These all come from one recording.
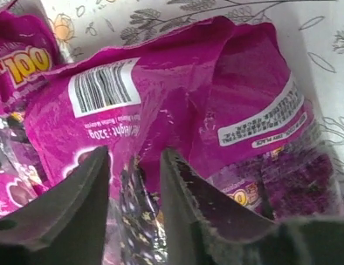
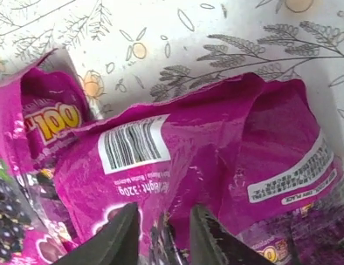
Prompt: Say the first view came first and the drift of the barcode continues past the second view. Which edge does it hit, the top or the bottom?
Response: The bottom.

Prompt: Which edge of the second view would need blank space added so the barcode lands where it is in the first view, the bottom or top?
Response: Bottom.

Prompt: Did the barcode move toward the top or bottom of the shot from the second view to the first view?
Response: Top.

